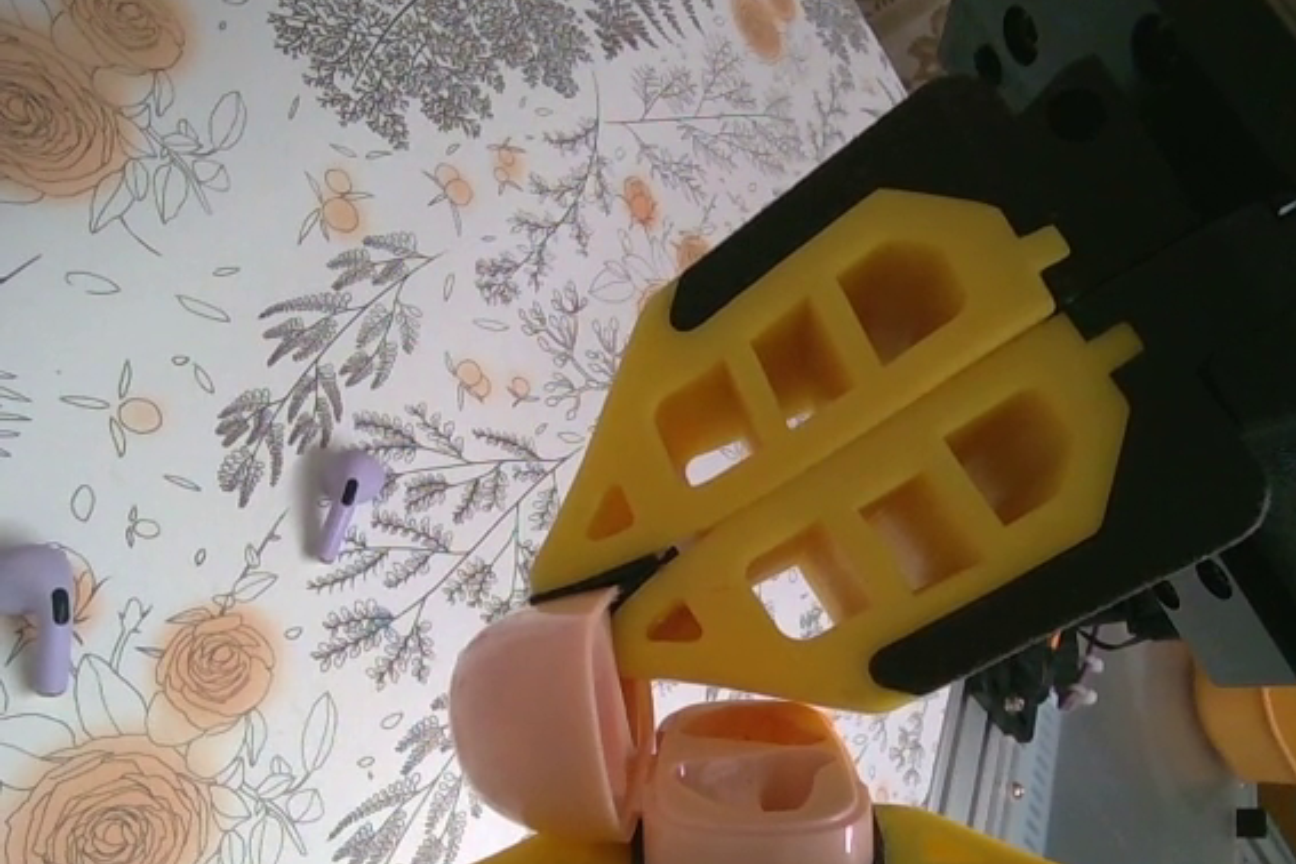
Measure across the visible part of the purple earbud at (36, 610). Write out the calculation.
True span: about 3.1 cm
Edges: (36, 545), (36, 689)
Span in pixels = 689 - 545 = 144 px
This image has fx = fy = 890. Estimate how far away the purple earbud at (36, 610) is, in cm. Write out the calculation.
Depth = focal length * true span / span in pixels = 890 * 3.1 / 144 = 19.2 cm
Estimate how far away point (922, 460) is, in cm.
8.6
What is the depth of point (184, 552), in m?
0.220
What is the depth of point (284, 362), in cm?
24.9
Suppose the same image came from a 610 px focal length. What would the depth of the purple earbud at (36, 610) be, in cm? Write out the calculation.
Depth = focal length * true span / span in pixels = 610 * 3.1 / 144 = 13.1 cm
